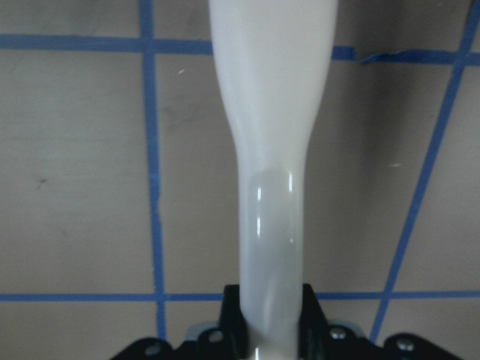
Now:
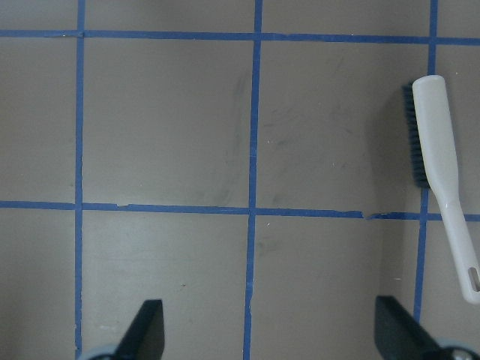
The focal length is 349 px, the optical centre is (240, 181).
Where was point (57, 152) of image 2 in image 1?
out of view
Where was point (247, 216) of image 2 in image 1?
[139, 55]
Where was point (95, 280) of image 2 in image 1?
out of view
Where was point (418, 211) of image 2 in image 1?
[455, 50]
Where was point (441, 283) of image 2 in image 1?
[459, 170]
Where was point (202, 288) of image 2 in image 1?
[76, 183]
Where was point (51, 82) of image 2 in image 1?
out of view
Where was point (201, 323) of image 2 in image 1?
[85, 234]
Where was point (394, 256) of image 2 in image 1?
[395, 130]
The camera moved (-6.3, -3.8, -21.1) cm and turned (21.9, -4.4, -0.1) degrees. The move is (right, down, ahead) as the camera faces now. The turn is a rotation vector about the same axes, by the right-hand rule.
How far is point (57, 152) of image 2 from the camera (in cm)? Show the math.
Same point in image 1: out of view, so can't triangulate
Depth by eye ≈ 48.5 cm
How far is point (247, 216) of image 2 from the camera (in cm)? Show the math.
Same point in image 1: (139, 55)
Lens distortion: small
Without the rotation = (139, 55) rotated by (-21.9, 4.4, 0.1) degrees = (173, 194)
Disparity in x = 173 - 247 = -74 px
Pixels from centre = 173 - 240 = -67 px
Depth = (focal length * move right - pixels from centre * move ahead) / disparity = (349 * (-6.3) - (-67) * (-21.1)) / (-74) = (-2198.7 - 1413.7) / (-74) = -3612.4 / (-74) = 48.8 cm
